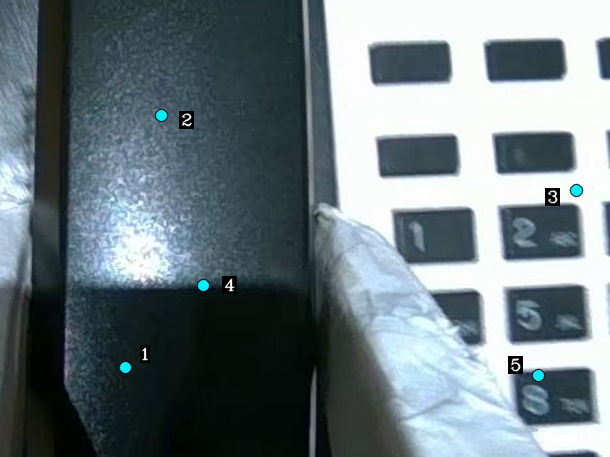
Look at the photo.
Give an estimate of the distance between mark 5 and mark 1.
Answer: 10.7 cm
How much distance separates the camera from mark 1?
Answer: 9.0 cm
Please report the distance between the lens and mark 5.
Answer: 17.8 cm
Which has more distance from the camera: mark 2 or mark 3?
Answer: mark 3
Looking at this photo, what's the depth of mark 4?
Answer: 9.4 cm
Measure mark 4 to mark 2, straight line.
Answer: 2.0 cm
